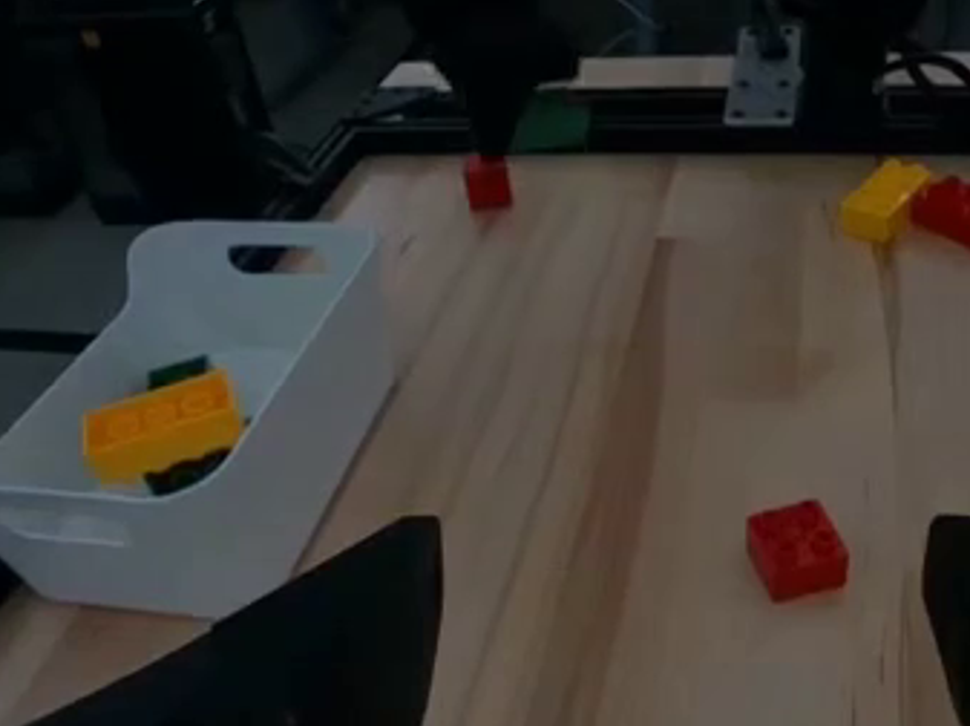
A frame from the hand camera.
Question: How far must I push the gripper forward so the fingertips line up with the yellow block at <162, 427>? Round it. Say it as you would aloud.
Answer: twenty-eight centimetres

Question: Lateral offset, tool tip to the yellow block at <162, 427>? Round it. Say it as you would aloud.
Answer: left: twenty-one centimetres

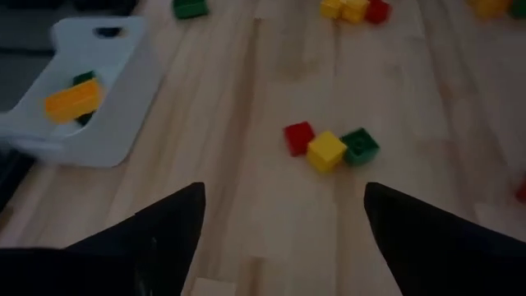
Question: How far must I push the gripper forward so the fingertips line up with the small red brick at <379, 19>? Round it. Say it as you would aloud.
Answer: thirty-eight centimetres

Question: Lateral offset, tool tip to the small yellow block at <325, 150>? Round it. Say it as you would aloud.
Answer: right: five centimetres

